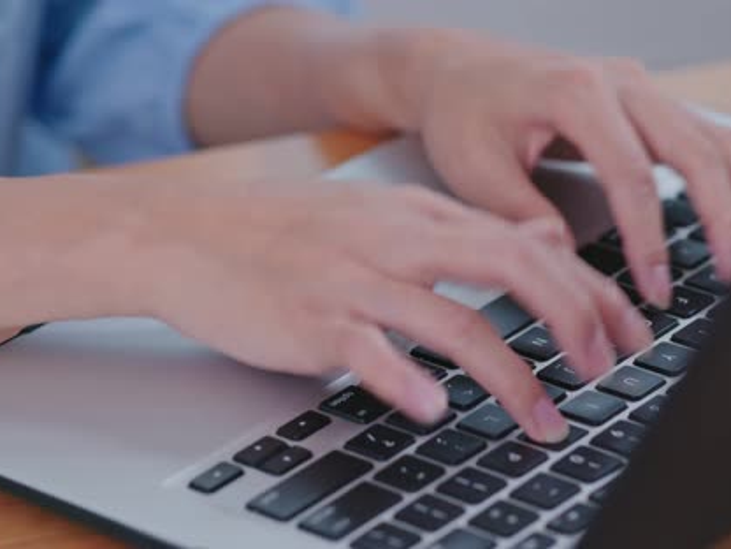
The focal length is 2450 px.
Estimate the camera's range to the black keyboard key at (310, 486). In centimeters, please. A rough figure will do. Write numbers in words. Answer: sixty-eight centimetres
